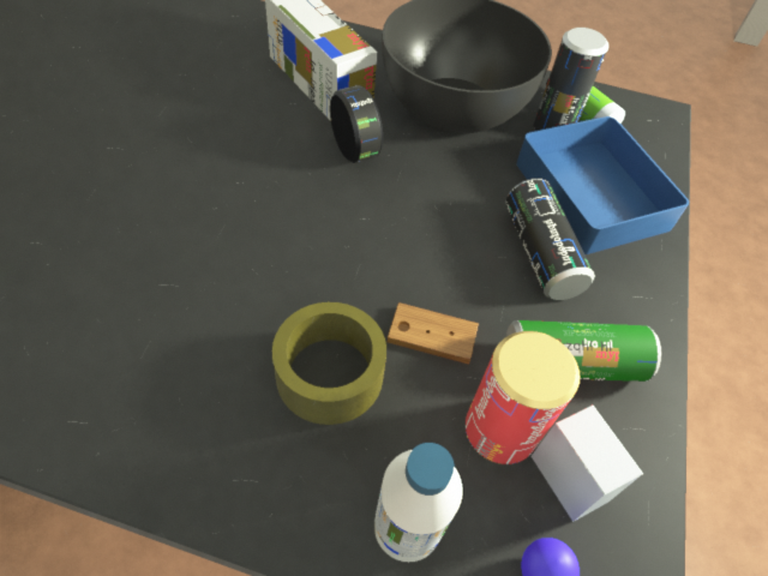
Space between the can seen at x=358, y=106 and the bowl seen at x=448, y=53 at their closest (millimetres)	42
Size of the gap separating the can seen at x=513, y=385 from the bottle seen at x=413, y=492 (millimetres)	61
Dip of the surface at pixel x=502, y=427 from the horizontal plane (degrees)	90
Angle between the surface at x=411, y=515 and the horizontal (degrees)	63
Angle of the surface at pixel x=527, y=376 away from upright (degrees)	90
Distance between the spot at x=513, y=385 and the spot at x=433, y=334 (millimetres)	162
